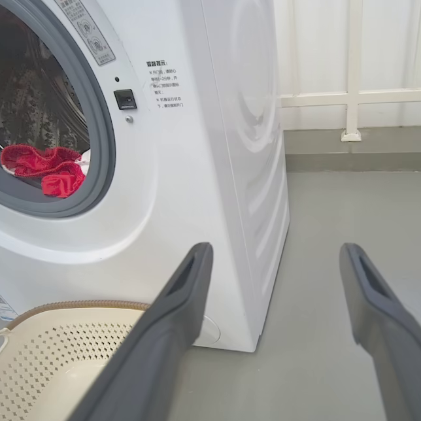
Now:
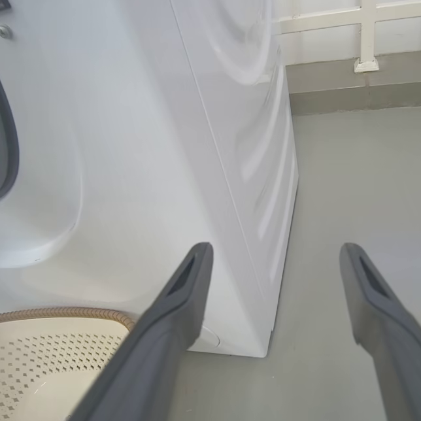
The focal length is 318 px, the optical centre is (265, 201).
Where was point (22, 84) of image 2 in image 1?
[129, 145]
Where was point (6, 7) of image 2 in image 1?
[134, 107]
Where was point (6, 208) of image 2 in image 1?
[85, 220]
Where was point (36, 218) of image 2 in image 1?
[105, 228]
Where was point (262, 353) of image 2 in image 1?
[253, 351]
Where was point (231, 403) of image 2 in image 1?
[224, 387]
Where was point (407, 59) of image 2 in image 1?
[386, 133]
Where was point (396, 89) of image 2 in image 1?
[375, 156]
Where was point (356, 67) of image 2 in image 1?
[342, 137]
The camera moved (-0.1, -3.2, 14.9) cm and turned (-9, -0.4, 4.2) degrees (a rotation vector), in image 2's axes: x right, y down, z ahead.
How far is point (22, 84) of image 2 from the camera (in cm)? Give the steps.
Same point in image 1: (129, 145)
Lens distortion: too large to triangulate
Estimated depth ≈ 20.4 cm
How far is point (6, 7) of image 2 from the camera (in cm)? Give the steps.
Same point in image 1: (134, 107)
Lens distortion: too large to triangulate
Estimated depth ≈ 17.0 cm
